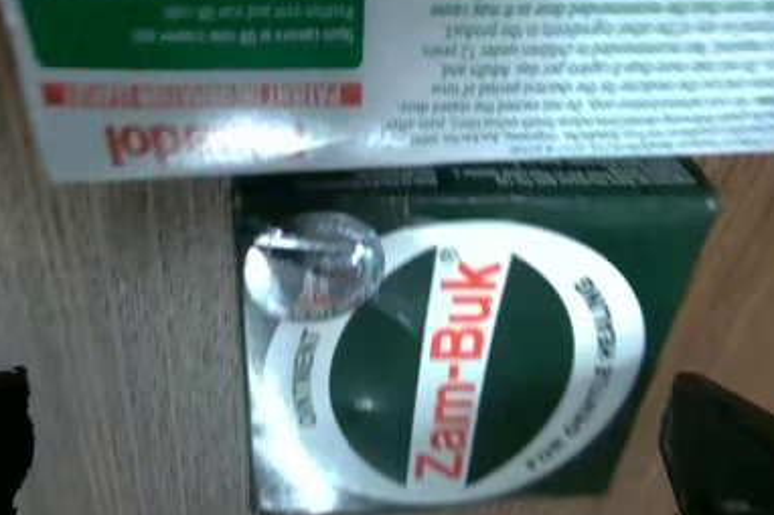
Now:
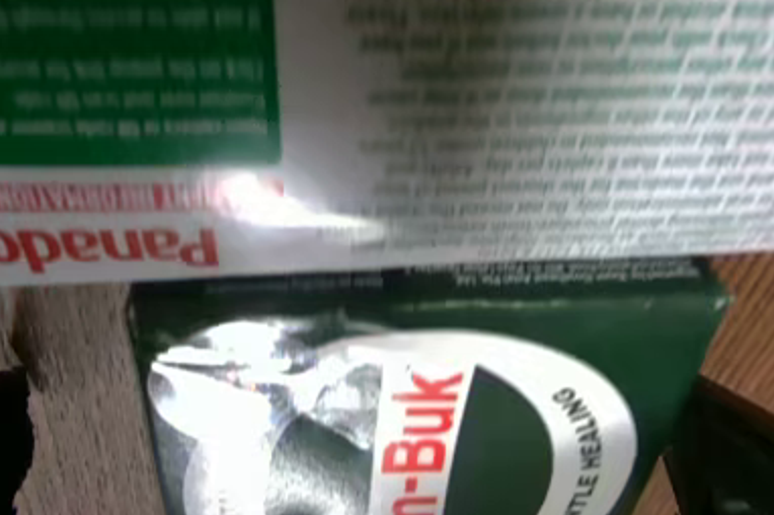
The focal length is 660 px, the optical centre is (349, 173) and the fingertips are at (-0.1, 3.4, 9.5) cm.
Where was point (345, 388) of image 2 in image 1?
[403, 275]
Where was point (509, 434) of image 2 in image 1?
[537, 323]
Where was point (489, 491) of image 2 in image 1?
[519, 379]
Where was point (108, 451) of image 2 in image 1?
[174, 373]
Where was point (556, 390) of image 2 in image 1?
[577, 278]
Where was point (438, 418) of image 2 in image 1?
[479, 306]
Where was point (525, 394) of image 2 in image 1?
[552, 283]
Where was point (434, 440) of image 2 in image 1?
[475, 328]
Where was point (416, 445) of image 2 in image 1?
[459, 332]
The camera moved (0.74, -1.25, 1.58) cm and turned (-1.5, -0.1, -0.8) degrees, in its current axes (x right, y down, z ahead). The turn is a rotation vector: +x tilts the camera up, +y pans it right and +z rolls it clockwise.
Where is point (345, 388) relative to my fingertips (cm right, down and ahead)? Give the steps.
In image 1: (403, 275)
Lens distortion: small
With the camera's turn undone = (403, 275) rotated by (1.5, 0.1, 0.8) degrees = (403, 258)
Disparity in y = 258 - 388 = -130 px
Pixels from centre = 258 - 173 = 85 px
Depth = (focal length × move down - pixels from centre × move ahead) / disparity = (660 × (-1.25) - 85 × 1.58) / (-130) = (-825 - 134.3) / (-130) = -959.3 / (-130) = 7.4 cm
Right of the camera = (x - centre x) × depth / focal length = (345 - 349) × 7.4 / 660 = 0.0 cm
Down from the camera = (y - centre y) × depth / focal length = (388 - 173) × 7.4 / 660 = 2.4 cm
From the fingertips = (right, down, depth) - fingertips = (0.0, 2.4, 7.4) - (-0.1, 3.4, 9.5) = (0.1, -1.0, -2.1) cm
Would the fingertips close on that exact spot? no
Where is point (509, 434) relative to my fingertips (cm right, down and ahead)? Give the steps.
In image 1: (537, 323)
Lens distortion: small
With the camera's turn undone = (537, 323) rotated by (1.5, 0.1, 0.8) degrees = (535, 308)
Disparity in y = 308 - 434 = -126 px
Pixels from centre = 308 - 173 = 135 px
Depth = (focal length × move down - pixels from centre × move ahead) / disparity = (660 × (-1.25) - 135 × 1.58) / (-126) = (-825 - 213.3) / (-126) = -1038.3 / (-126) = 8.2 cm
Right of the camera = (x - centre x) × depth / focal length = (509 - 349) × 8.2 / 660 = 2.0 cm
Down from the camera = (y - centre y) × depth / focal length = (434 - 173) × 8.2 / 660 = 3.2 cm
From the fingertips = (right, down, depth) - fingertips = (2.0, 3.2, 8.2) - (-0.1, 3.4, 9.5) = (2.1, -0.2, -1.3) cm
Would the fingertips close on that exact spot? maybe
